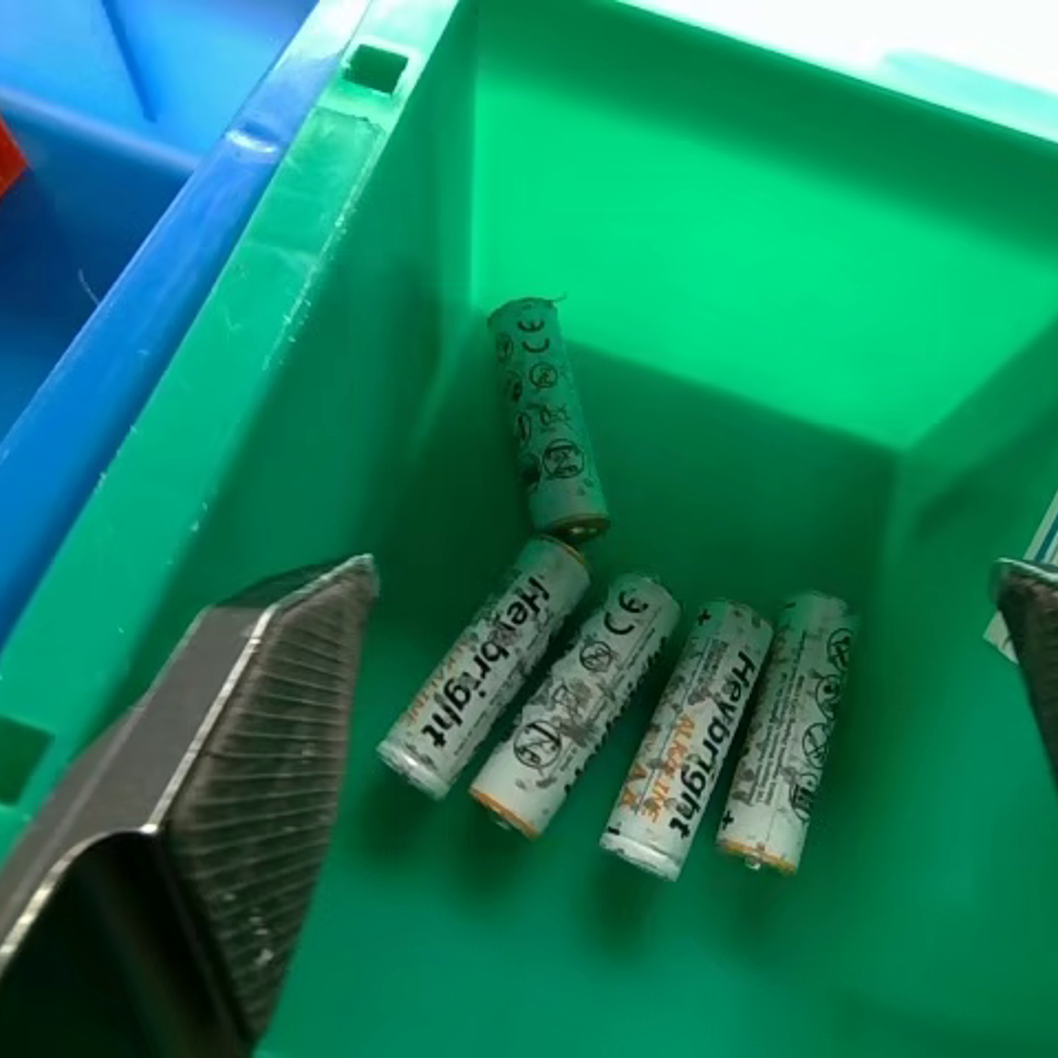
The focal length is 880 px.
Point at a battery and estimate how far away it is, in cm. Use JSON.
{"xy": [664, 799], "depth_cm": 16.7}
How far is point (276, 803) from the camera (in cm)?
7.1
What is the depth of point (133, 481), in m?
0.09
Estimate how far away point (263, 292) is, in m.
0.10
